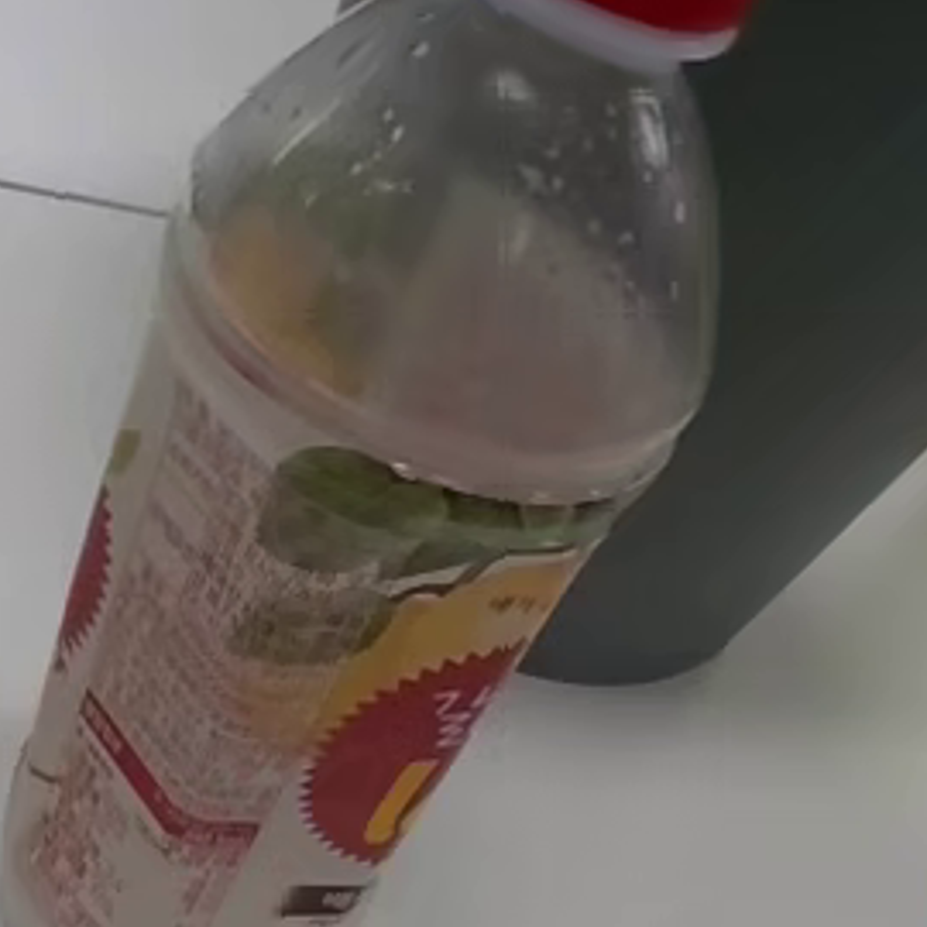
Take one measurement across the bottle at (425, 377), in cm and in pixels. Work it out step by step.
Real size ≈ 6.1 cm
Edges: (176, 212), (620, 507)
Size in pixels = √((620 - 176)² + (507 - 212)²) = 533 px
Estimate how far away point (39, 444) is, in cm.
32.4
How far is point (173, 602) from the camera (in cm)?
17.3
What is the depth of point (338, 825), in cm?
19.8
